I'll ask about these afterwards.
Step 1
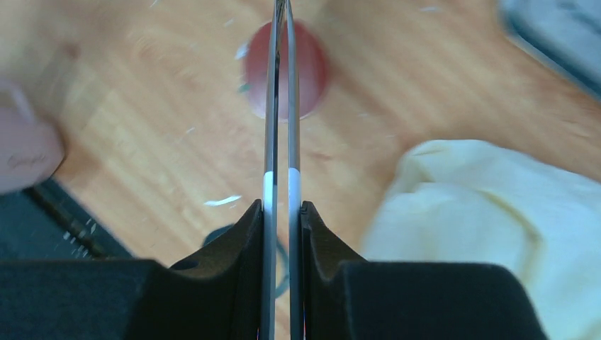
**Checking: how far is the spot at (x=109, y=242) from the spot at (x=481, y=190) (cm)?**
35.5

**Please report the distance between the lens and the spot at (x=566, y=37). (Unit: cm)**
23.1

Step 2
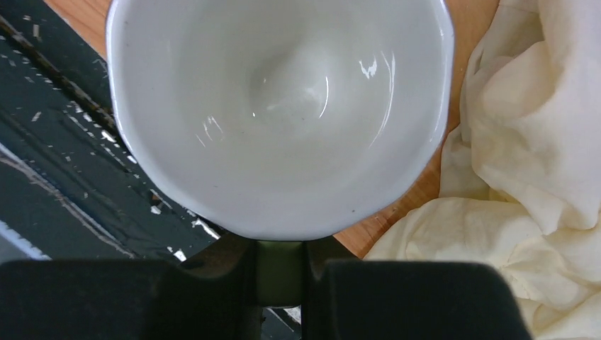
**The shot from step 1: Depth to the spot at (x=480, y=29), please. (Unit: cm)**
24.0

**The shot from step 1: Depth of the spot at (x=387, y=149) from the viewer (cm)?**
26.2

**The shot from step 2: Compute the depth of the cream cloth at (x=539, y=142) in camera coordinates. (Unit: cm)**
10.4

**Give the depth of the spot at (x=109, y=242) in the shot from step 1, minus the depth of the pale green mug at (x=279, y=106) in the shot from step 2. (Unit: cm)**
21.5

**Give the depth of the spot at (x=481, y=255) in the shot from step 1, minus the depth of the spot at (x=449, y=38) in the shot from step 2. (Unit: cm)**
9.6

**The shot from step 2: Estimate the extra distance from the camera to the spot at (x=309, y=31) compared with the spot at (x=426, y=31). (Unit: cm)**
2.4

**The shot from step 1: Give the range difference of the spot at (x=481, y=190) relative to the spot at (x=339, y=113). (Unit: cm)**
-7.4

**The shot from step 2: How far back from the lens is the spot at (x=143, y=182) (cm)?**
23.0

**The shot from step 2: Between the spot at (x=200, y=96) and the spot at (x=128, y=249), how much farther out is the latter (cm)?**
15.1

